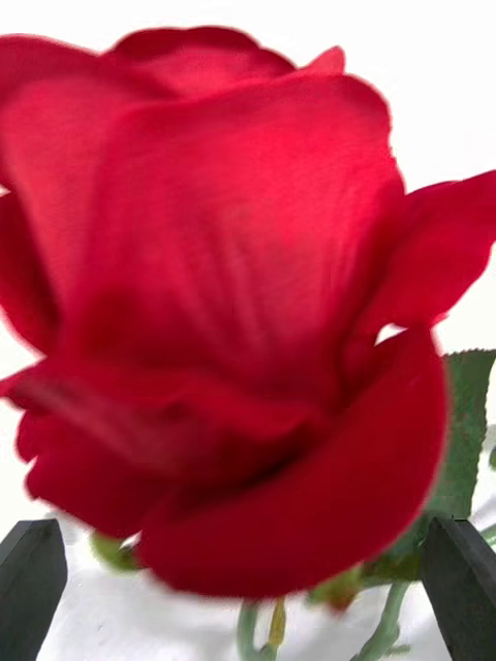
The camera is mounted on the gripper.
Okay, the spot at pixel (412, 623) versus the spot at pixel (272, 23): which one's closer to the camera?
spot at pixel (272, 23)
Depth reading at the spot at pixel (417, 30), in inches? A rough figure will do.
4
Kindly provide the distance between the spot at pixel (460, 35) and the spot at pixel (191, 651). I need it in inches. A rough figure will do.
8
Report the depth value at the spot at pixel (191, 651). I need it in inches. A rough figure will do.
5
